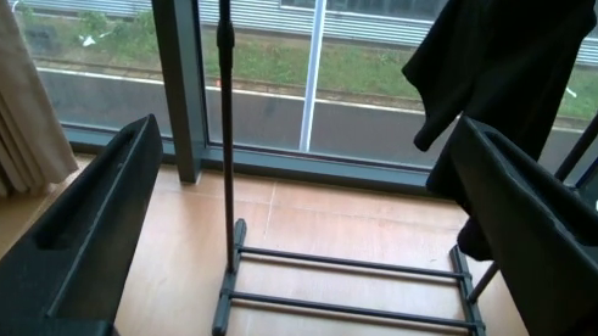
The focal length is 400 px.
Need the closer of pixel (445, 247) and pixel (139, 17) to the camera.
Answer:
pixel (139, 17)
Need the closer of pixel (398, 128) and pixel (7, 124) to the camera.
Answer:
pixel (7, 124)
Need depth of pixel (216, 164) from the camera. (Unit: metres)
Answer:
1.52 metres
What's the distance from my viewpoint to pixel (351, 257)? (Unit: metres)
Answer:
1.36 metres
Give the depth of pixel (246, 218) relative to the camera. (Unit: metres)
Answer:
1.41 metres
